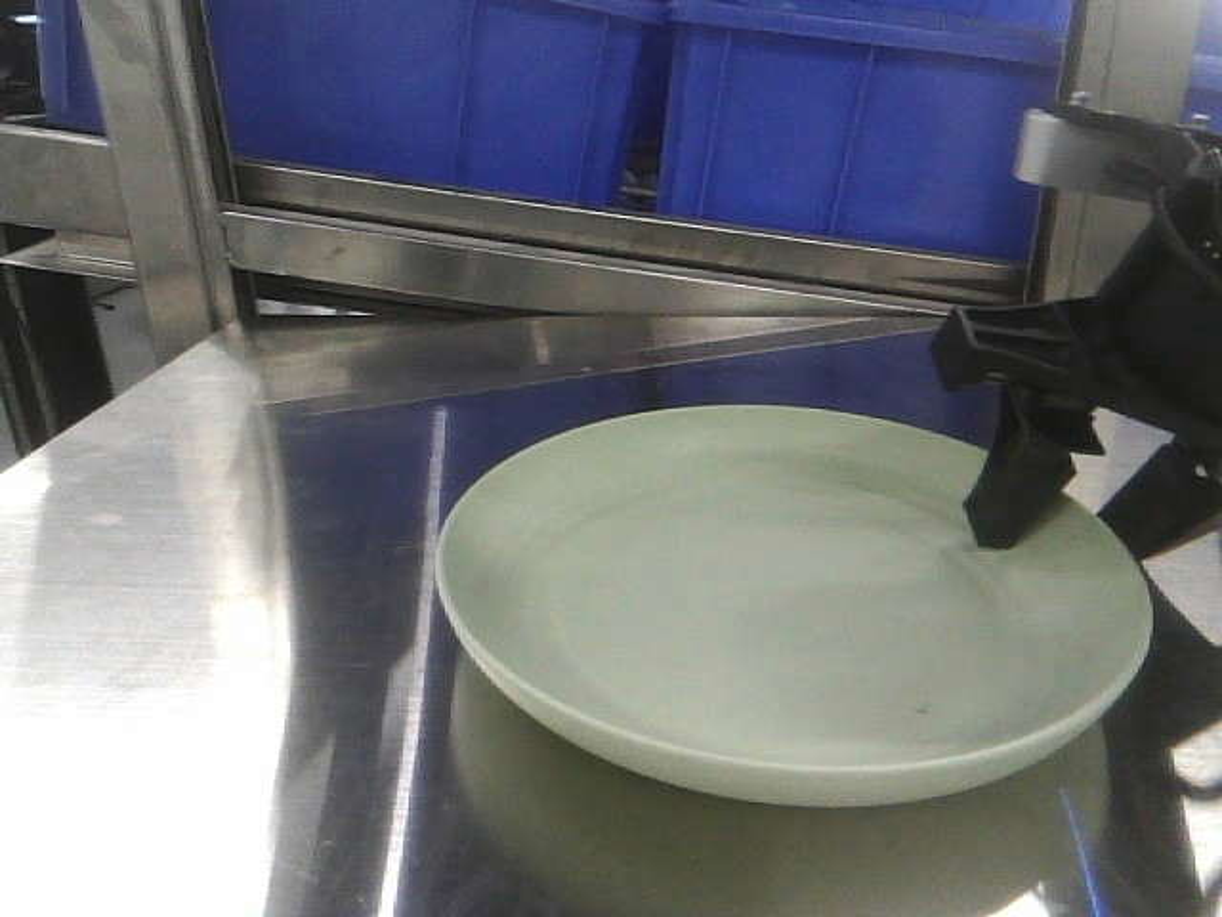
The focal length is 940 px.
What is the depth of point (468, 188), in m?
0.768
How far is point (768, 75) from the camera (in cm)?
67.6
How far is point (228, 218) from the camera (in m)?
0.667
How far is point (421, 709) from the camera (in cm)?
28.9
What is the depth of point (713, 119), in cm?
68.3
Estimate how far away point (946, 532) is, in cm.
37.0
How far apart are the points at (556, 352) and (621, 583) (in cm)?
36.4
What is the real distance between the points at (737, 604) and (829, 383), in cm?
45.8
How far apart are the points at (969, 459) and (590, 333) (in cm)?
35.1
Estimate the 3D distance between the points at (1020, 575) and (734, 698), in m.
0.127
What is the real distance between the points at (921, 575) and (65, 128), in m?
0.733
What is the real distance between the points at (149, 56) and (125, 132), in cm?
5.4
